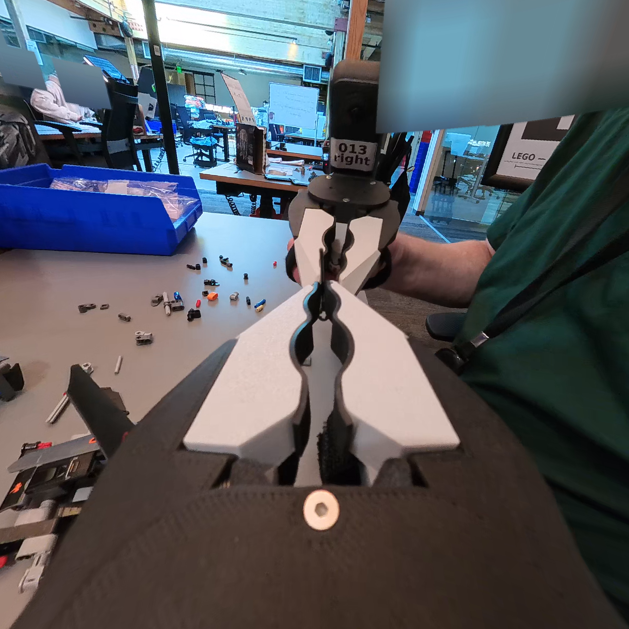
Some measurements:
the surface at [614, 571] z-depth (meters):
0.18
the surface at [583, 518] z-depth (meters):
0.19
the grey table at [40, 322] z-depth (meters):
0.33
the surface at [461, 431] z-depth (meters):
0.07
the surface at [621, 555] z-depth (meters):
0.18
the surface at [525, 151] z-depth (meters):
0.56
